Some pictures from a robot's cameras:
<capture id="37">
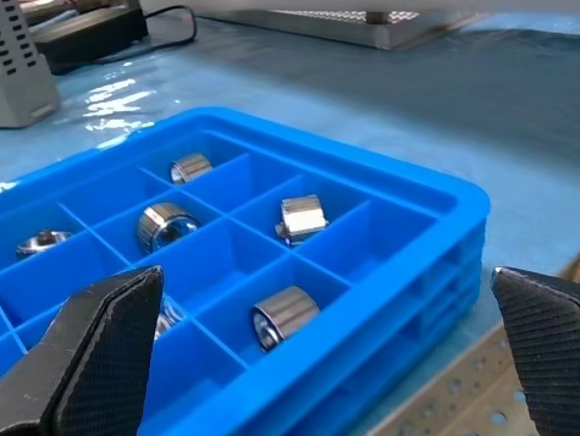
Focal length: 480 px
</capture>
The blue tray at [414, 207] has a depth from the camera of 22 cm.
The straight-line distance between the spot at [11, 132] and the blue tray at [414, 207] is 51 cm.
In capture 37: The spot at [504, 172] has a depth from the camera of 34 cm.
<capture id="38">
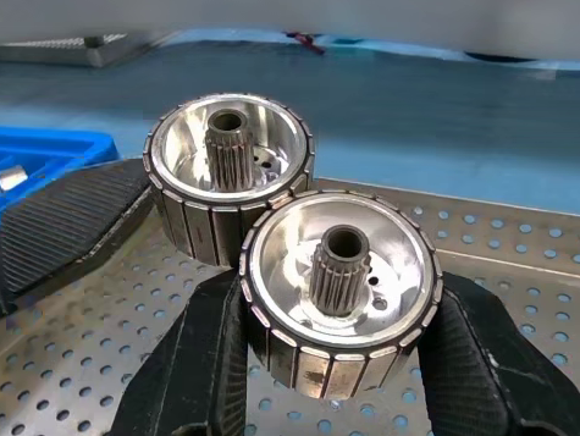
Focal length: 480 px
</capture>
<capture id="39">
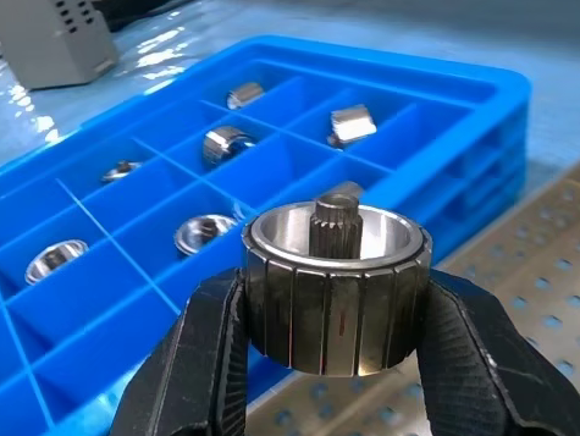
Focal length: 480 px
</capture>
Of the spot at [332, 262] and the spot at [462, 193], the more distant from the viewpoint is the spot at [462, 193].
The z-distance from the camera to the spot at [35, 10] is 55 cm.
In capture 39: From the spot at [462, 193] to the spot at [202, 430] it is 17 cm.
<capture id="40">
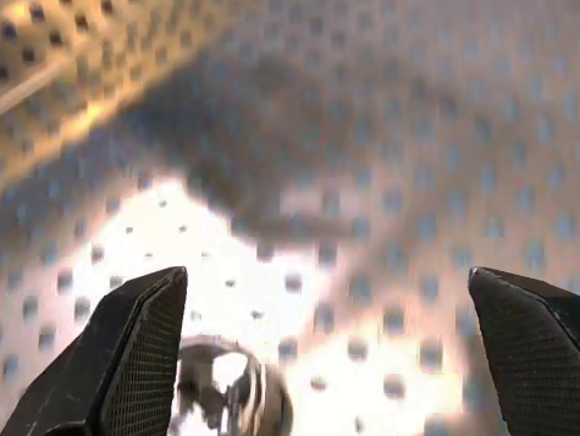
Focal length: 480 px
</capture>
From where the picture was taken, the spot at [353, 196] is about 17 cm away.
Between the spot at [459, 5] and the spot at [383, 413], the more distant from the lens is the spot at [459, 5].
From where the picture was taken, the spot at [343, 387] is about 13 cm away.
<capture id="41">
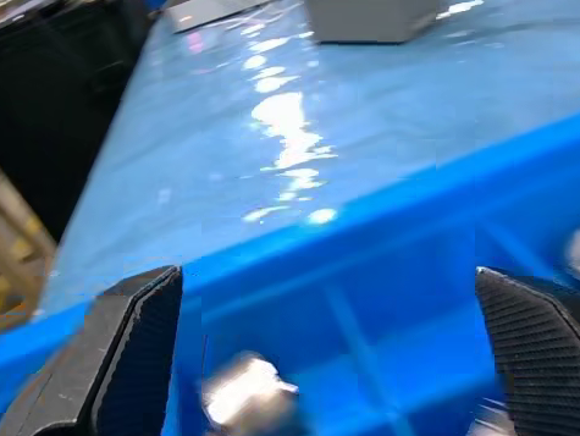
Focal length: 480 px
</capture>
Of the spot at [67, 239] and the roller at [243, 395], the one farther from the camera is the spot at [67, 239].
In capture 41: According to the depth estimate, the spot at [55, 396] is 6 cm from the camera.
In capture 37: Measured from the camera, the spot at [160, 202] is 28 cm away.
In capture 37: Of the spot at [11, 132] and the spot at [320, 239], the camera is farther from the spot at [11, 132].
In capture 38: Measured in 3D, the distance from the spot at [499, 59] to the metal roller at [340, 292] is 59 cm.
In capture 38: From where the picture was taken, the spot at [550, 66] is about 55 cm away.
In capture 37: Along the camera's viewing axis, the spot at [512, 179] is 33 cm out.
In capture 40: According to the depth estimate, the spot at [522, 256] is 15 cm from the camera.
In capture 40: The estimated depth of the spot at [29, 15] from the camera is 22 cm.
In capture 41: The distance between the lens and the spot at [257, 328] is 14 cm.
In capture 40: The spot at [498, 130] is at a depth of 17 cm.
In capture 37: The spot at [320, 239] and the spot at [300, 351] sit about 9 cm from each other.
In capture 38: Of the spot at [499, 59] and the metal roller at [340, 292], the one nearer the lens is the metal roller at [340, 292].
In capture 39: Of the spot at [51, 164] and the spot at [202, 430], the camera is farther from the spot at [51, 164].
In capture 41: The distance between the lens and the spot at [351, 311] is 15 cm.
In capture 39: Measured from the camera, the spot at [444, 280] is 9 cm away.
